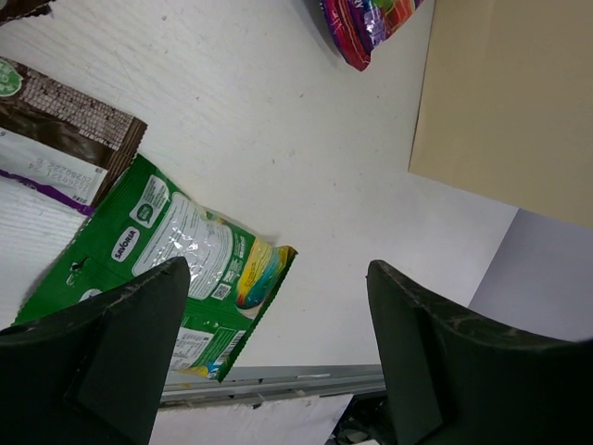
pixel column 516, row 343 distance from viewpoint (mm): 62
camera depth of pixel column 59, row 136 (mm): 178
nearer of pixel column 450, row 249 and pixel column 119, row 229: pixel column 119, row 229
